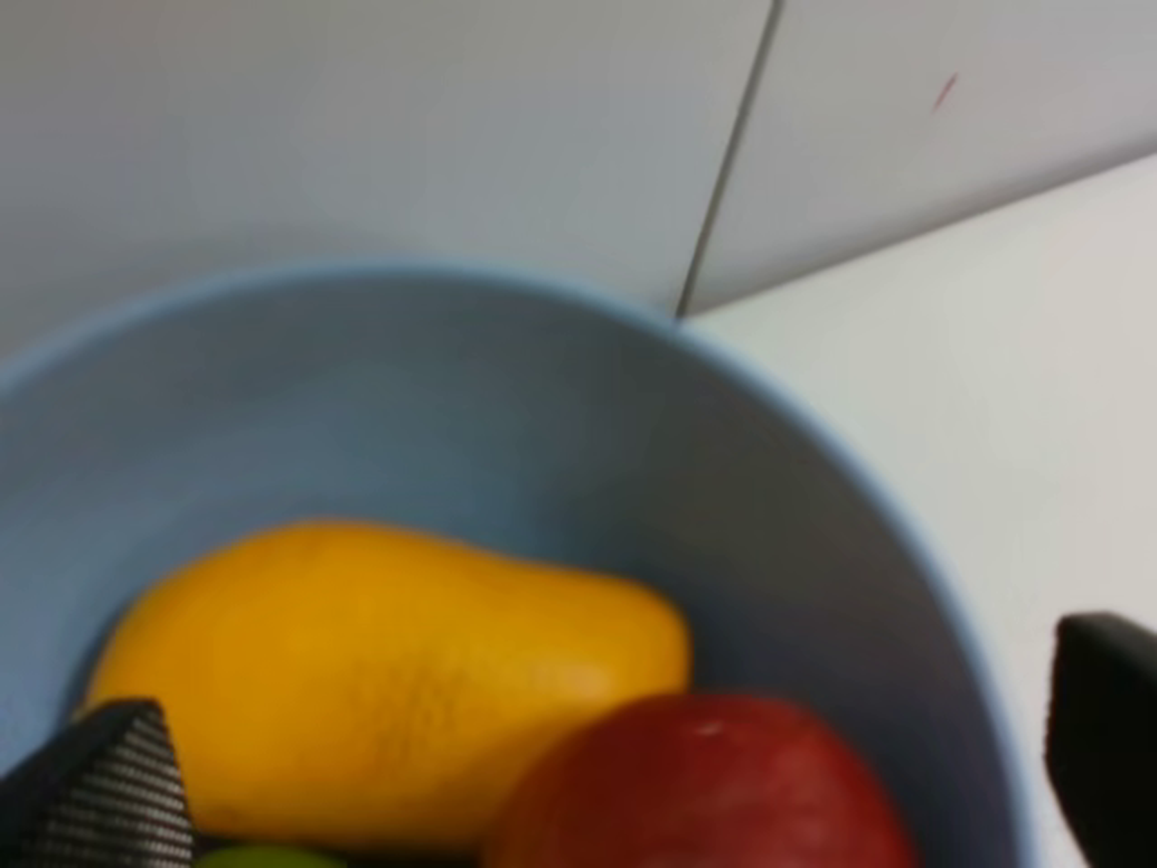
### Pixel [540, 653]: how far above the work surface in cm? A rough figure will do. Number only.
6

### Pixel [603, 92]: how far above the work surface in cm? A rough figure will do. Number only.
10

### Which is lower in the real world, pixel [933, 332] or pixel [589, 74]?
pixel [933, 332]

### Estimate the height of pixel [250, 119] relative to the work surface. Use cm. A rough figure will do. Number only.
11

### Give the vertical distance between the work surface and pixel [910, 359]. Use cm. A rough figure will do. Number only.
0

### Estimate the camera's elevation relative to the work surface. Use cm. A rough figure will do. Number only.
27

